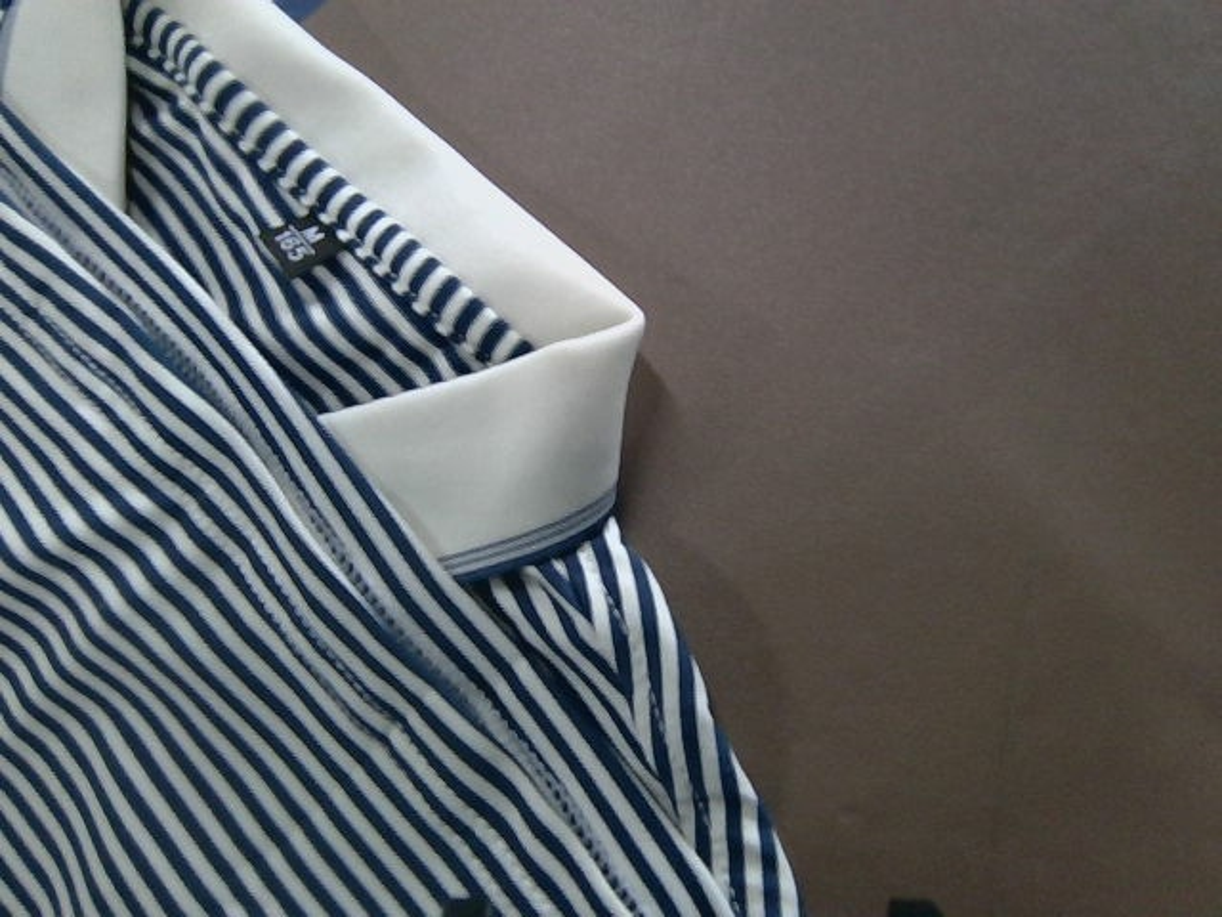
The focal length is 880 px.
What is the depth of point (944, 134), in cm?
17.9
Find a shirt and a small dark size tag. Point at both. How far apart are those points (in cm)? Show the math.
Shirt: pixel (346, 654), depth ≈ 17.9 cm
Small dark size tag: pixel (302, 243), depth ≈ 19.5 cm
Difference in the image plane ≈ 8.8 cm
Depth difference = 19.5 - 17.9 = 1.6 cm
Distance = sqrt(difference in the image plane^2 + depth difference^2) = sqrt(8.8^2 + 1.6^2) = 8.9 cm
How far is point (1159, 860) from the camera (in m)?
0.154
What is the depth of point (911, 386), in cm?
17.3
